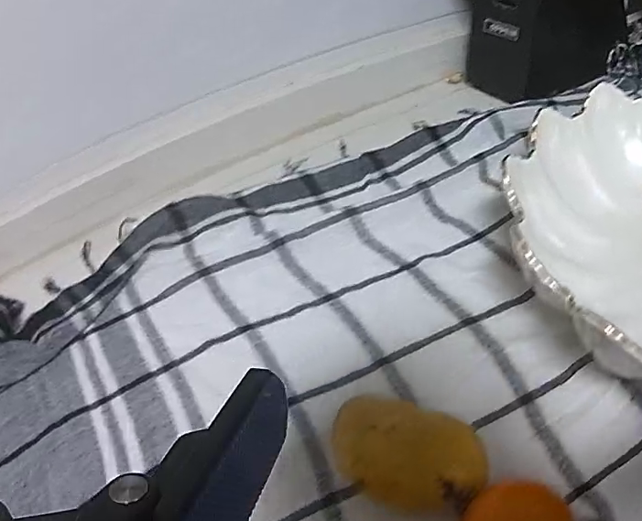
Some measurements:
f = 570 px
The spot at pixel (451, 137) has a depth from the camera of 43.9 centimetres.
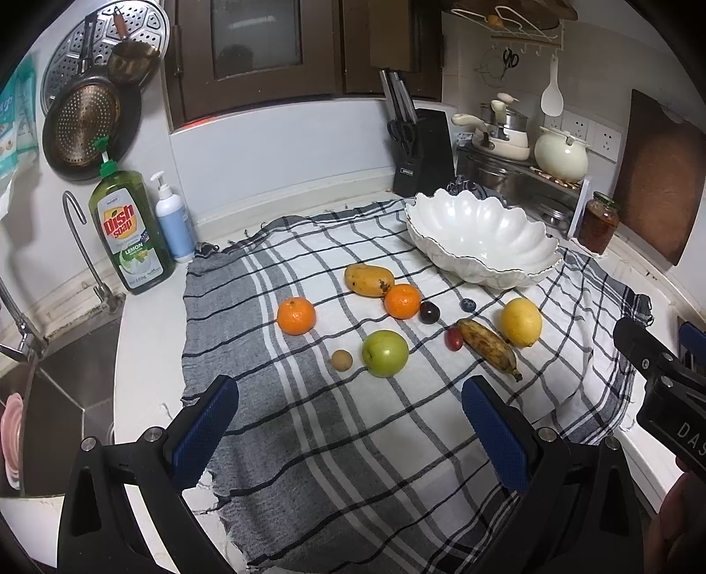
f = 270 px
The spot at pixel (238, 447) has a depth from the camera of 21.9 centimetres.
